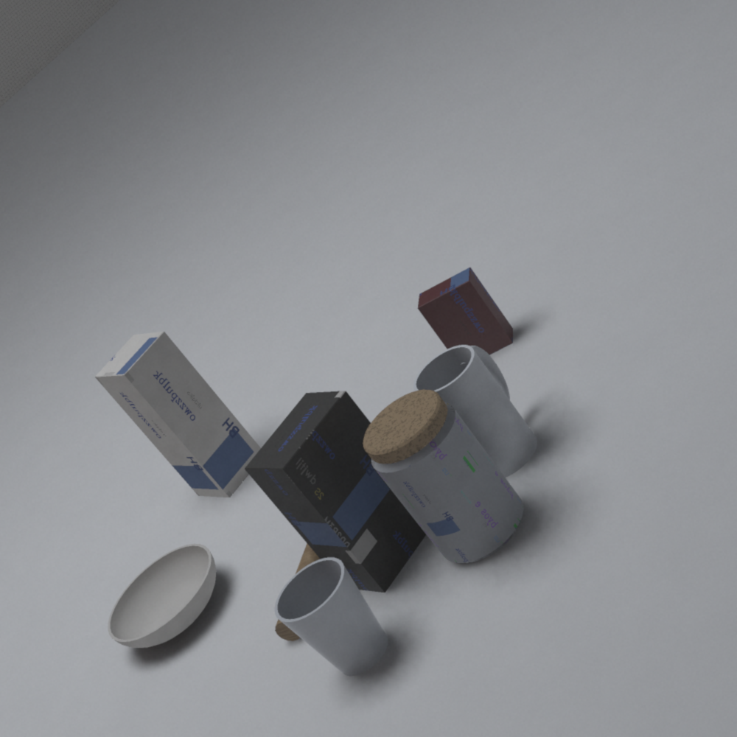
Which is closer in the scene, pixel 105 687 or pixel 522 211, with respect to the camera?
pixel 105 687

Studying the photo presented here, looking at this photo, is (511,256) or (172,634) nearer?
(172,634)

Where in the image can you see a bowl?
[163,598]

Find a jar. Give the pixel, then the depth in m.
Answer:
(443, 476), 1.216 m

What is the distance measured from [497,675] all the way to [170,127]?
2.316 meters

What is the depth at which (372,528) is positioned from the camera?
1.304 metres

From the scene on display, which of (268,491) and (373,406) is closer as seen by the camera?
(268,491)

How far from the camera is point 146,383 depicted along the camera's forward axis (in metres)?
1.581

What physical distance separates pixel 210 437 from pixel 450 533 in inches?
18.17

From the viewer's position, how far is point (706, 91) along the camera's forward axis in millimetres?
1732

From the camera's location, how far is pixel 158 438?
5.379ft

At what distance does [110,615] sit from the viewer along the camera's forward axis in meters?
1.509

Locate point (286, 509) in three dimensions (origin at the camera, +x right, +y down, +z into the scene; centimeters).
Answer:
(-7.3, 12.6, 130.2)

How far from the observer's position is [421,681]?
118.2 cm

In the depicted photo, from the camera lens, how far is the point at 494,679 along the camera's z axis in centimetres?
112.9

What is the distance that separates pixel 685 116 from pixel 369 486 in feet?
2.241

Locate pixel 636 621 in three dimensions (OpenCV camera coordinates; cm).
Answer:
(20.0, 18.9, 108.5)

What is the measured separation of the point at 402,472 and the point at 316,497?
0.093 meters

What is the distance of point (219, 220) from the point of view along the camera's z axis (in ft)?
8.151
